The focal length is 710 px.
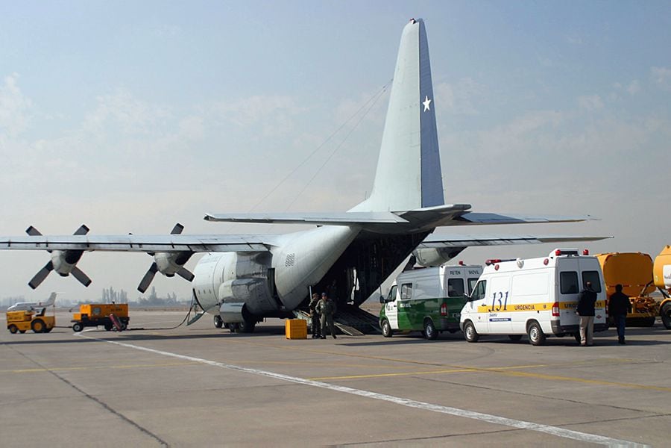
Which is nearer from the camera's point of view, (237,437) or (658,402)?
(237,437)

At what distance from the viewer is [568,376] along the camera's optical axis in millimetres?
11398

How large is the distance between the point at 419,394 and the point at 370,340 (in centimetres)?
1261

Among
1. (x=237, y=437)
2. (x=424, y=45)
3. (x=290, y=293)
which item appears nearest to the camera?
(x=237, y=437)

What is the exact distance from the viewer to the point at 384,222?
20547mm

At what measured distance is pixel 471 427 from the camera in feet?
24.5

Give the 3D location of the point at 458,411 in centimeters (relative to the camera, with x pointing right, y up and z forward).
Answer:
(145, -221, 844)

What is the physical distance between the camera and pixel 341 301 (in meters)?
27.2

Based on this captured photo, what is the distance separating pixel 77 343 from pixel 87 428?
18902 millimetres

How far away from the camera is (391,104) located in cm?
2242

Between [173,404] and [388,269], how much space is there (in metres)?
16.4

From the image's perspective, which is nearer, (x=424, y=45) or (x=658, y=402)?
(x=658, y=402)

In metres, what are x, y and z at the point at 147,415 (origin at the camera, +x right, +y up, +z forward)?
(-2.30, -2.34, 8.73)

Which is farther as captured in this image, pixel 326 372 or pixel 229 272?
pixel 229 272

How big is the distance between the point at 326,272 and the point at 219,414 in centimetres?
1614

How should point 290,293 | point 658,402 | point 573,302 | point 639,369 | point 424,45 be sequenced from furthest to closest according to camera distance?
point 290,293 > point 424,45 > point 573,302 > point 639,369 > point 658,402

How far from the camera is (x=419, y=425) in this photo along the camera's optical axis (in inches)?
301

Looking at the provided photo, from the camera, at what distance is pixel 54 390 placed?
11.5 m

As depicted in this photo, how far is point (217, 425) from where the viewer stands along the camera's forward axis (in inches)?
313

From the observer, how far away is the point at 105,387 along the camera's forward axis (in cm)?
1170

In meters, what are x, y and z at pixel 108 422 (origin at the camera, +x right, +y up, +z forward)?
(-2.64, -2.30, 8.30)

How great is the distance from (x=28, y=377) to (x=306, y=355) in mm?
6435

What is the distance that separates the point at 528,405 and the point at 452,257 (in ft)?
74.1
